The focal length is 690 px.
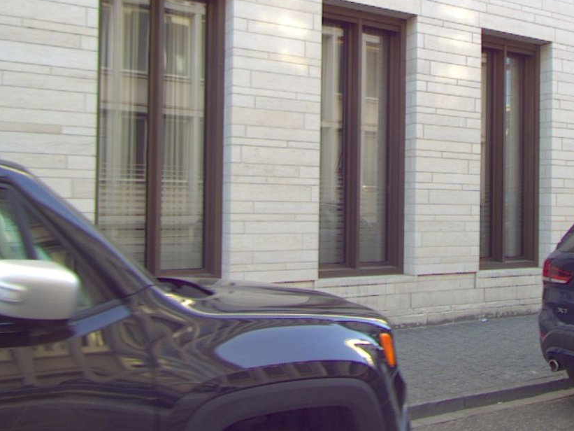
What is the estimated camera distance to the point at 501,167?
9.67 m

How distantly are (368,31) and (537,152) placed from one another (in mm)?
2973

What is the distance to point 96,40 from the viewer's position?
6.95 meters

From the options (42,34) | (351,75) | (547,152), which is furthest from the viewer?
(547,152)

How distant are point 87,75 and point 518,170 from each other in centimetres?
608

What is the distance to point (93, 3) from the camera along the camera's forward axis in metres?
6.46

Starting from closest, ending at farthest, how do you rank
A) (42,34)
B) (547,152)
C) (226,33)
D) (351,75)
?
(42,34)
(226,33)
(351,75)
(547,152)

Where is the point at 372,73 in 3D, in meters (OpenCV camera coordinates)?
(1.08, -1.73, 8.58)

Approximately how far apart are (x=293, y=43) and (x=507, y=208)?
4.40m

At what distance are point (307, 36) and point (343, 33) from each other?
2.73ft

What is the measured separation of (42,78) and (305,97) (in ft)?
8.74

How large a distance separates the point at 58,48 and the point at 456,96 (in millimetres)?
4750

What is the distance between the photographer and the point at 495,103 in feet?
30.2

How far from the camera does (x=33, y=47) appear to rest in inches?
241

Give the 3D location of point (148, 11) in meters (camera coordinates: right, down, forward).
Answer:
(-1.39, -1.99, 7.00)

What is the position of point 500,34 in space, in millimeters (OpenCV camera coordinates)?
(2922, -2372, 9153)

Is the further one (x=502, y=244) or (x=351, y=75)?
(x=502, y=244)

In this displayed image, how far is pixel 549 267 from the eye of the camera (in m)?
5.25

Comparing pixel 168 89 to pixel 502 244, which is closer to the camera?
pixel 168 89

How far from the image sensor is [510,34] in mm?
9225

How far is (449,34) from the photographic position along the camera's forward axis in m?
8.47

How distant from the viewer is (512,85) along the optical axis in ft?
31.8
